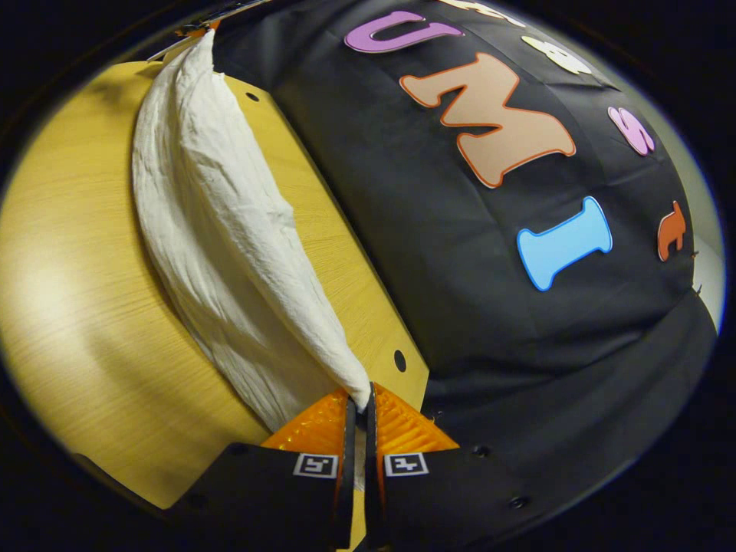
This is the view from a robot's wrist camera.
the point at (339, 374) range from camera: 11.4 cm
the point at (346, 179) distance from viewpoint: 56.0 cm
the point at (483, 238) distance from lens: 49.0 cm
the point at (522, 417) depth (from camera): 53.2 cm
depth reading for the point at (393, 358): 49.3 cm
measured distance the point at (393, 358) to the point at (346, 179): 48.2 cm
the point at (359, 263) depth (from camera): 55.6 cm
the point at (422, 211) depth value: 51.9 cm
